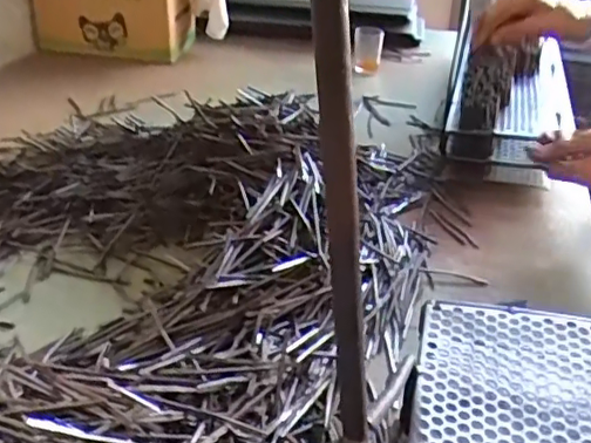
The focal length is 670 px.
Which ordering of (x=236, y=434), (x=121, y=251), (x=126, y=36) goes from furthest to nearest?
(x=126, y=36) → (x=121, y=251) → (x=236, y=434)

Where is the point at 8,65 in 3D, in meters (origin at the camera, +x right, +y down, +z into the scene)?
(-0.574, -0.313, 1.315)

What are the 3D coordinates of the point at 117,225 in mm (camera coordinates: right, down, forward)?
(-211, 5, 791)

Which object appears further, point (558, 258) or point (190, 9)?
point (190, 9)

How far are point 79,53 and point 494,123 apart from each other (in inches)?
36.43

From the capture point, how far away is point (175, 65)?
1.413 m

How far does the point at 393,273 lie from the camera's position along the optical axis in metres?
0.727

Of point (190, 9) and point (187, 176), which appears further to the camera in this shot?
point (190, 9)

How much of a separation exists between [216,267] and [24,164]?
1.256 feet

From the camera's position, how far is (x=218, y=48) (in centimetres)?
147.1

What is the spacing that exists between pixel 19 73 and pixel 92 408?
1.011 metres

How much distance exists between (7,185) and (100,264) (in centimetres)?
20.2

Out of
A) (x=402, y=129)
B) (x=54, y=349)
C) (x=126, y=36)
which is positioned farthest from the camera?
(x=126, y=36)

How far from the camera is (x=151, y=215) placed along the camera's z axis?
79.6 cm

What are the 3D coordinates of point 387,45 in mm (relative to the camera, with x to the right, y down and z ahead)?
(207, -396, 1486)

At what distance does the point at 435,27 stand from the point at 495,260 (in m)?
0.972

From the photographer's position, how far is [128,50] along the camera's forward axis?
4.599 feet

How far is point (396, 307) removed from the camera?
2.254 ft

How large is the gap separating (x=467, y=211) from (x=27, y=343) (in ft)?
1.767

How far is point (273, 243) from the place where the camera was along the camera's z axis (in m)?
0.652

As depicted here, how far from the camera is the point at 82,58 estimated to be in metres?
1.417

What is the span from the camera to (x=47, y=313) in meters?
0.696
